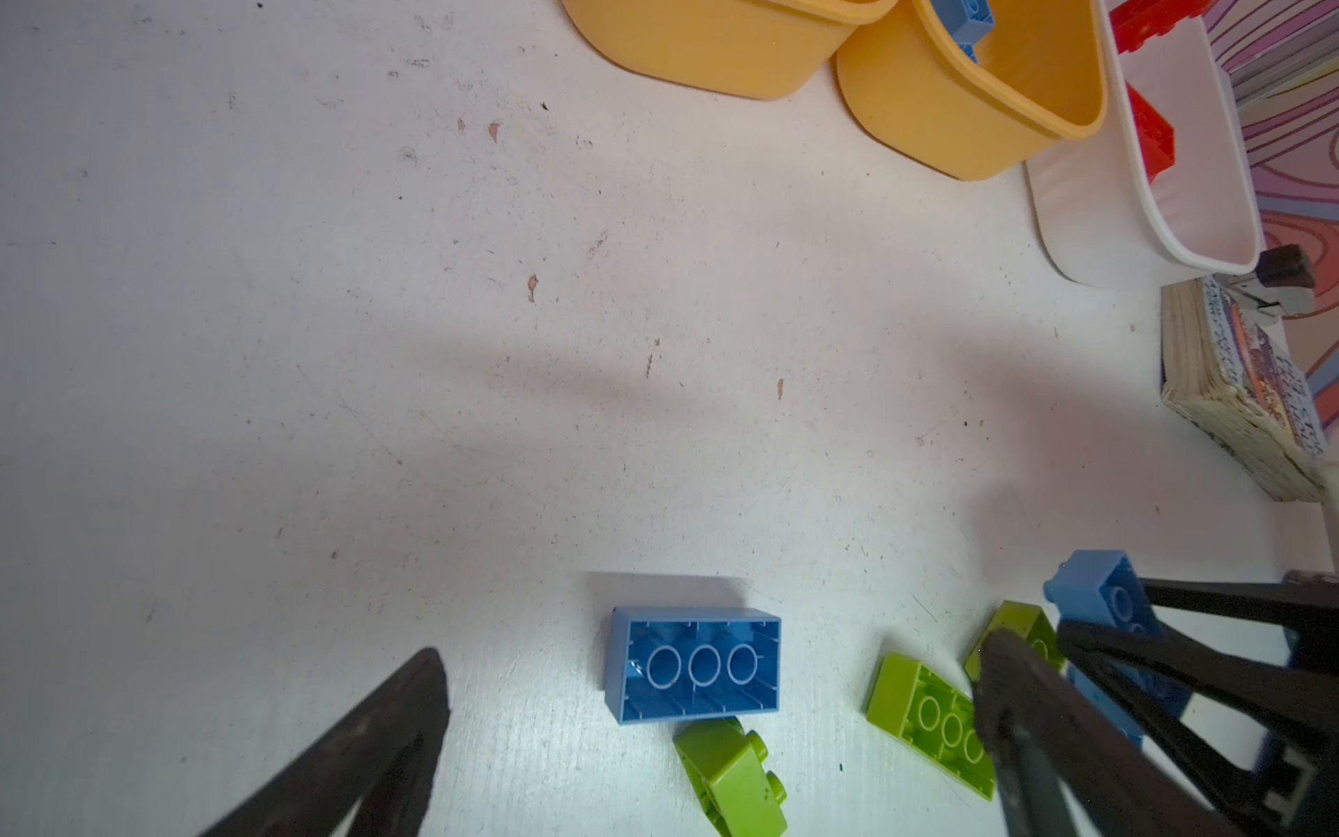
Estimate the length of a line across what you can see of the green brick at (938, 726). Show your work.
Real span ≈ 3.1 cm
Edge pixels: (921, 752), (961, 692)
Span in the image = √((961 - 921)² + (752 - 692)²) = 72 px
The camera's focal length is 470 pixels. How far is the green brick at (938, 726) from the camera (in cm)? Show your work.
Distance = focal length × real span / span in the image = 470 × 3.1 / 72 = 20.2 cm
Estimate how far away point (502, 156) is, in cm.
19.3
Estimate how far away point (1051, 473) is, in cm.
30.5
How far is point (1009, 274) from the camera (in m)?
0.322
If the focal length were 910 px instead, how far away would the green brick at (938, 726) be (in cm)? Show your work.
Distance = focal length × real span / span in the image = 910 × 3.1 / 72 = 39.2 cm
